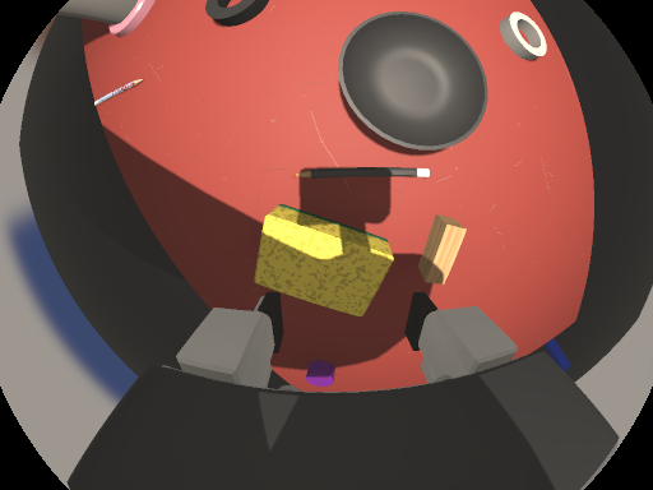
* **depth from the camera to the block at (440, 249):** 6 in
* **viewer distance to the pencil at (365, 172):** 7 in
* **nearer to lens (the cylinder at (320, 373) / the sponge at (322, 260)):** the sponge
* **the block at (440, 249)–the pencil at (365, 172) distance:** 3 in
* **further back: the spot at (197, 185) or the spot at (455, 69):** the spot at (197, 185)
